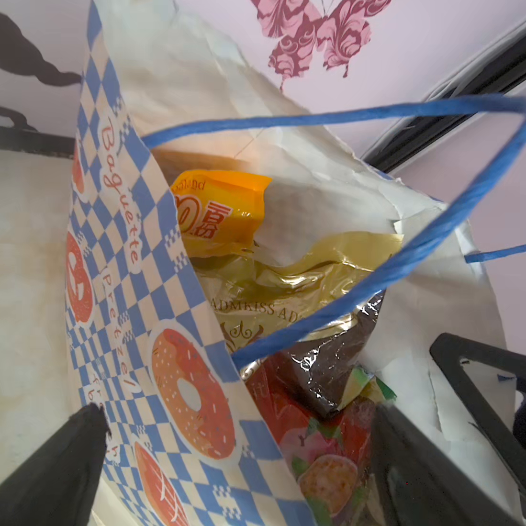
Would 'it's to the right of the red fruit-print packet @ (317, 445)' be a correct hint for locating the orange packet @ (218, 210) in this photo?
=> no
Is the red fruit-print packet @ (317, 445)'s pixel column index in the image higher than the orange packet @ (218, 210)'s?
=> yes
